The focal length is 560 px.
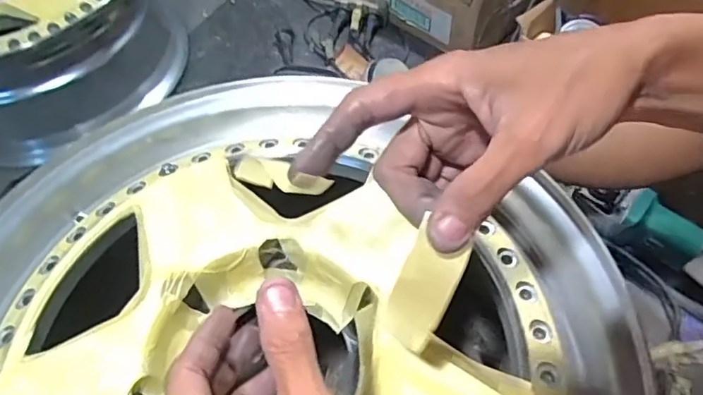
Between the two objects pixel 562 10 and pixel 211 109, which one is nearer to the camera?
pixel 211 109

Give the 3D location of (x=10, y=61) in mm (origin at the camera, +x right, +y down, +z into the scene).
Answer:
(-494, -198, 810)

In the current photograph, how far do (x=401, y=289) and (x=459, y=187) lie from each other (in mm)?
62

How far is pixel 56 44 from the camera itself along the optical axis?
826 millimetres

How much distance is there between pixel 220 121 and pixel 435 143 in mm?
259

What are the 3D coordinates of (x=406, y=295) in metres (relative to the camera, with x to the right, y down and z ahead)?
(0.027, 0.049, 0.280)

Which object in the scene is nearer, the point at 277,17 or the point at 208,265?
the point at 208,265

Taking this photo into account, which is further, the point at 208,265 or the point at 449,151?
the point at 208,265

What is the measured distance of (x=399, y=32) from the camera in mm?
1081

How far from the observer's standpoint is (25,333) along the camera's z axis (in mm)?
379

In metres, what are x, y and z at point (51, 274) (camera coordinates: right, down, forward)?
(-0.219, 0.056, 0.408)

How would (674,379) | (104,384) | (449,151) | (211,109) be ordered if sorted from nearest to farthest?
(449,151)
(104,384)
(211,109)
(674,379)

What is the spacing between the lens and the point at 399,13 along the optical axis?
41.20 inches

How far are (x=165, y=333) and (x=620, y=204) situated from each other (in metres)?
0.598

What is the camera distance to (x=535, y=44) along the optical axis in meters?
0.262

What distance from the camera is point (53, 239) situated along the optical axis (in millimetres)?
463

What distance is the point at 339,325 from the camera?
0.401 meters

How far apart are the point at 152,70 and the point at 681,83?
3.304ft

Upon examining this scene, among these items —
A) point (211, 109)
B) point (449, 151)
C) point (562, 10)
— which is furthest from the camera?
point (562, 10)

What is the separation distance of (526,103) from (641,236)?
576mm

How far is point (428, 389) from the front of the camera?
33.5 centimetres

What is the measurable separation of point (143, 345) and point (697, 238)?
2.220ft

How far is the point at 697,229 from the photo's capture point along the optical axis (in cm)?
71.5
